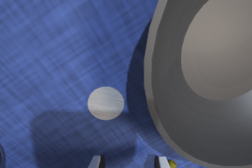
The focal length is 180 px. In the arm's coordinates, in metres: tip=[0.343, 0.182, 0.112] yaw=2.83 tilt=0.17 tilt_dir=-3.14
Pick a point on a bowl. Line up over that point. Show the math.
Bowl: at (226, 72)
Where the gripper would land: (127, 148)
Gap right in the image ≈ 0.064 m
Gap up in the image ≈ 0.057 m
Image right, in the arm's axes = (cos(yaw), sin(yaw)) = (cos(2.83), sin(2.83)) = (-0.952, 0.307)
Image up, in the arm's axes = (-sin(yaw), cos(yaw)) = (-0.307, -0.952)
Move = gap right × image right + gap up × image up = 0.064 × (-0.952, 0.307) + 0.057 × (-0.307, -0.952) = (-0.078, -0.035) m
Goal = tip + move = (0.343, 0.182) + (-0.078, -0.035) = (0.265, 0.147) m
Distance to move = √((-0.078)² + (-0.035)²) = 0.085 m
Lined up to begin with (within 0.02 m)? 0.085 ≥ 0.02, so no
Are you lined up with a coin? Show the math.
Coin: at (105, 102)
Where the gripper would land: (127, 148)
Gap right in the image ≈ -0.013 m
Gap up in the image ≈ 0.041 m
Image right, in the arm's axes = (cos(yaw), sin(yaw)) = (cos(2.83), sin(2.83)) = (-0.952, 0.307)
Image up, in the arm's axes = (-sin(yaw), cos(yaw)) = (-0.307, -0.952)
Move = gap right × image right + gap up × image up = -0.013 × (-0.952, 0.307) + 0.041 × (-0.307, -0.952) = (0.000, -0.043) m
Goal = tip + move = (0.343, 0.182) + (0.000, -0.043) = (0.343, 0.139) m
Distance to move = √(0.000² + (-0.043)²) = 0.043 m
Lined up (within 0.02 m)? 0.043 ≥ 0.02, so no
